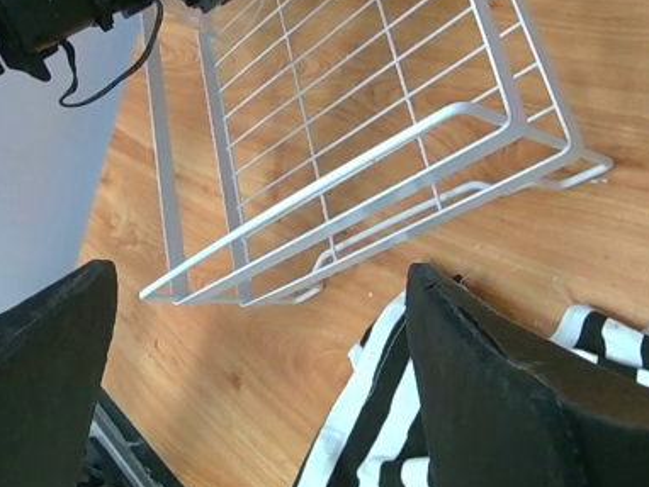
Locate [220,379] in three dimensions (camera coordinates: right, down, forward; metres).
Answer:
(-0.090, 0.116, 0.574)

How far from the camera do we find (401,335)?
42.2cm

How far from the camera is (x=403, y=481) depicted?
16.12 inches

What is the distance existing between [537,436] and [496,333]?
0.03m

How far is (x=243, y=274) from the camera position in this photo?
15.68 inches

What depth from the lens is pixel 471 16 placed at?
0.42m

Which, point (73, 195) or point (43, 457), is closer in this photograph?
point (43, 457)

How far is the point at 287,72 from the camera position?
0.55 meters

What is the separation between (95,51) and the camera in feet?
2.54

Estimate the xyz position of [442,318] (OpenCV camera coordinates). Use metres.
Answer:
(0.020, 0.013, 0.116)

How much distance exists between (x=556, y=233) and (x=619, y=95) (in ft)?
0.27

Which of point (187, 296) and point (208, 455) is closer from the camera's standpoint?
point (187, 296)

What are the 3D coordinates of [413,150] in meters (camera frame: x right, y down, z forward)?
(0.060, -0.064, 0.450)

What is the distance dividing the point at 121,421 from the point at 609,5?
58.3 cm

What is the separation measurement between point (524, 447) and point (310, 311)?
0.43 metres

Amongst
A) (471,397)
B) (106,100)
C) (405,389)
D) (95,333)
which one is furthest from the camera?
(106,100)

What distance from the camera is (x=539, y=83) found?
389 mm

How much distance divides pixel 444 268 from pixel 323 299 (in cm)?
10.8

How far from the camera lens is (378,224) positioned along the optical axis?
425 millimetres

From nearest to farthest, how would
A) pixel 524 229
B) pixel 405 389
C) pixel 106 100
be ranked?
1. pixel 524 229
2. pixel 405 389
3. pixel 106 100

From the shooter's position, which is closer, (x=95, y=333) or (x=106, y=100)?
(x=95, y=333)

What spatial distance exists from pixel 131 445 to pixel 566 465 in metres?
0.67

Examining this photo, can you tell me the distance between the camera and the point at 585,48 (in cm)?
37.0
